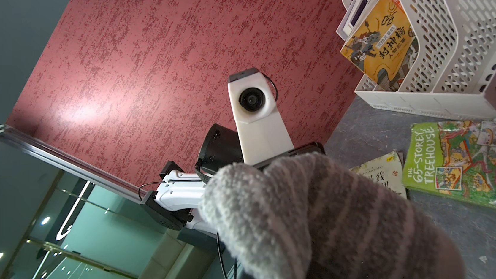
Distance from the fingertips to the green book: 15.5 in.
